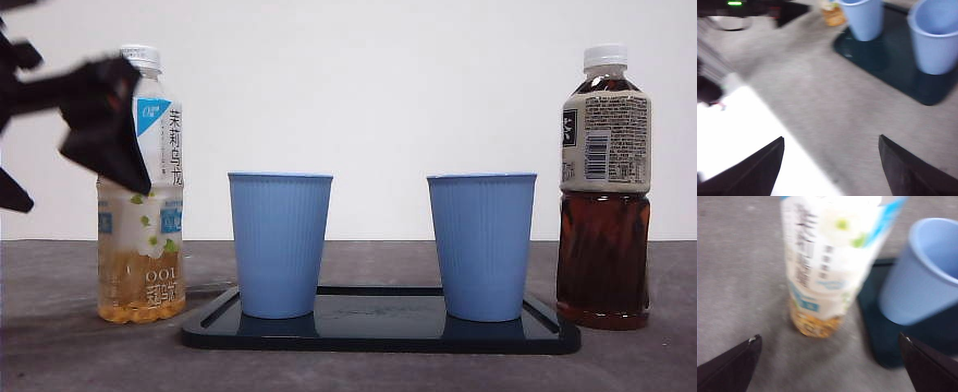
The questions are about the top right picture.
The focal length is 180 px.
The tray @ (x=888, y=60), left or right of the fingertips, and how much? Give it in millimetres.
115 right
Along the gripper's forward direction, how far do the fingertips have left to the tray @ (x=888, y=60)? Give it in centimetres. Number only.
26
